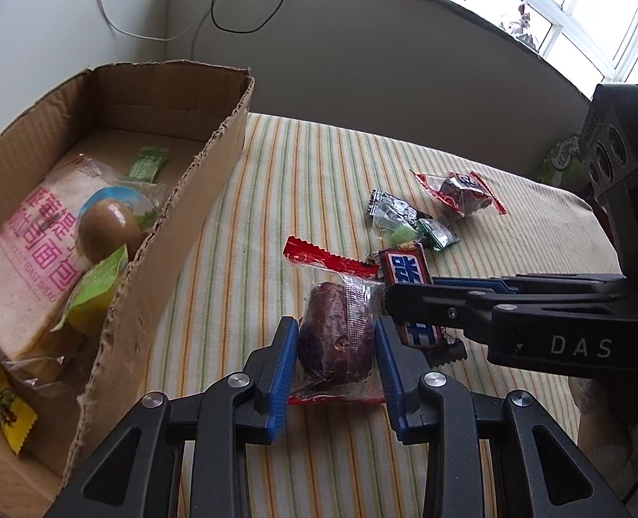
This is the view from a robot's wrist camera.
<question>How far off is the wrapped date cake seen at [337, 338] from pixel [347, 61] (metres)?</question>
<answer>0.595 m</answer>
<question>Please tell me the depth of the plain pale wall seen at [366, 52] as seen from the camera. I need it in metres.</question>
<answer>0.492 m</answer>
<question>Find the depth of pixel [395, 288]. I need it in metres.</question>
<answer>0.138 m</answer>
